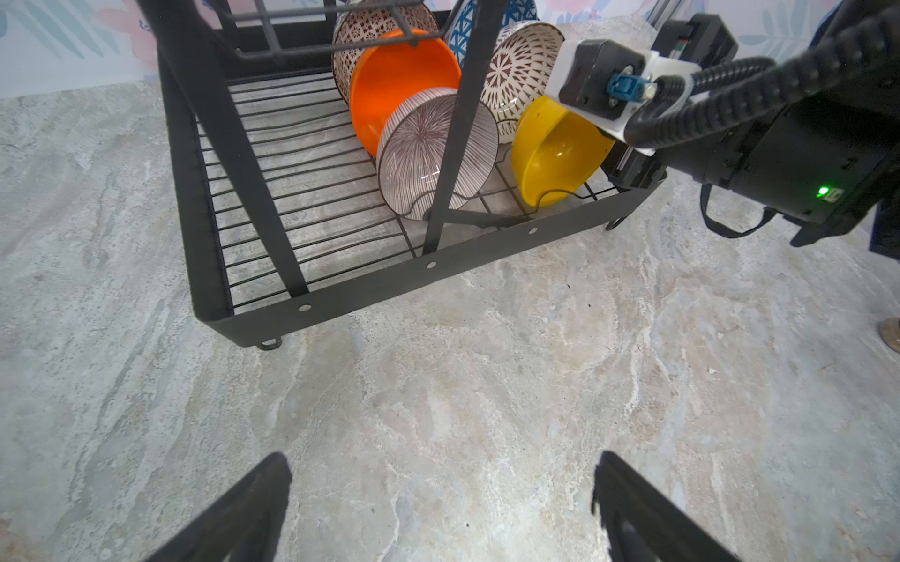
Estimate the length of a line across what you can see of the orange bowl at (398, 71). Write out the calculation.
Actual span ≈ 10.2 cm
Opposite edges: (351, 118), (443, 42)
Span in the image = √((443 − 351)² + (118 − 42)²) = 119 px
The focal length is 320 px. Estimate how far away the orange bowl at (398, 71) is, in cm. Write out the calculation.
Depth = focal length × actual span ÷ span in the image = 320 × 10.2 ÷ 119 = 27.4 cm
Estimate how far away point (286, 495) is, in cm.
9.4
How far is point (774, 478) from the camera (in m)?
0.277
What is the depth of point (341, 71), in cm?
29.6
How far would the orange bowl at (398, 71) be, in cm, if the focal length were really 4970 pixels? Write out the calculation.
Depth = focal length × actual span ÷ span in the image = 4970 × 10.2 ÷ 119 = 426.0 cm
